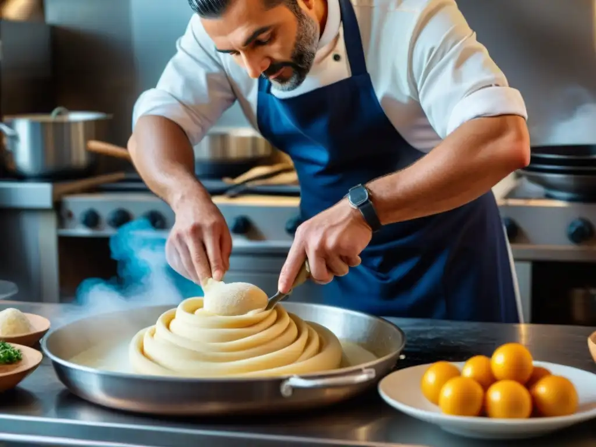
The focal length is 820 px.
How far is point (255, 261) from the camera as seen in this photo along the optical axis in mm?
3016

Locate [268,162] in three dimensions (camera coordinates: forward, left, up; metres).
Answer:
(3.62, 0.13, 0.27)

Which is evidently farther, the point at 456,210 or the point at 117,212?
the point at 117,212

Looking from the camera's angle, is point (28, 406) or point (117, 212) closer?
point (28, 406)

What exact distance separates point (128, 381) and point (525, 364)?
553 mm

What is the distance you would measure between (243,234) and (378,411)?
1817 millimetres

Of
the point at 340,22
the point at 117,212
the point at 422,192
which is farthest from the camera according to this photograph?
the point at 117,212

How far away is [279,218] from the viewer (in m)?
2.96

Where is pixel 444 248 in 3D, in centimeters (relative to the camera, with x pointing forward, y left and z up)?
(215, -38, -6)

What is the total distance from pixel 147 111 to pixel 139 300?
49 centimetres

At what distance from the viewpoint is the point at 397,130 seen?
2.05 meters

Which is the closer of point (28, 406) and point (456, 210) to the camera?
point (28, 406)

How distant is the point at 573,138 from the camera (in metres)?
3.28

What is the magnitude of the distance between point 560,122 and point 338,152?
1.51 meters

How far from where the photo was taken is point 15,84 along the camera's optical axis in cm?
364

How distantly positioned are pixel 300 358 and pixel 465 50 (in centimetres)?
81

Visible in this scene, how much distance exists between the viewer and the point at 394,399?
1.16 metres

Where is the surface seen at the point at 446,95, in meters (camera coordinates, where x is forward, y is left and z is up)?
(1.75, -0.32, 0.27)

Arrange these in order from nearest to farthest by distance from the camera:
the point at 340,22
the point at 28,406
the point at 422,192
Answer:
the point at 28,406
the point at 422,192
the point at 340,22

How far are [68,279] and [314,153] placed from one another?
147 centimetres

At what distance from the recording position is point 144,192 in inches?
129

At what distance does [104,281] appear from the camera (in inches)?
135

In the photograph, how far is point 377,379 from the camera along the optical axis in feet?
4.05
